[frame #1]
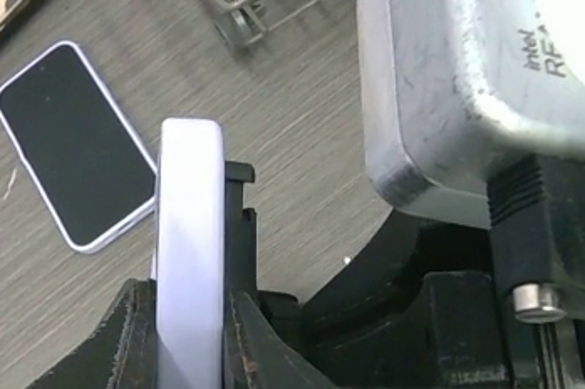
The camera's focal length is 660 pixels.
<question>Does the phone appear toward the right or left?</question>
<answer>left</answer>
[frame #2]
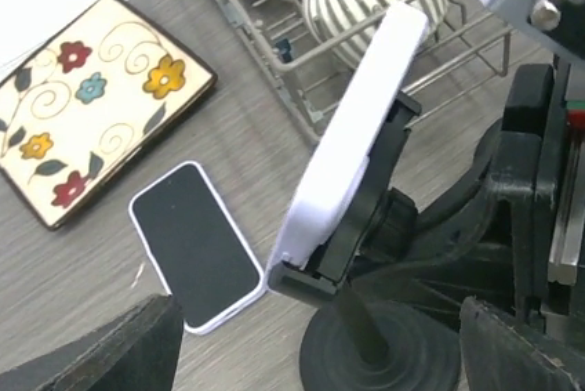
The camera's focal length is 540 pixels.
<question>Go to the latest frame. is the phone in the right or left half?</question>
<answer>left</answer>
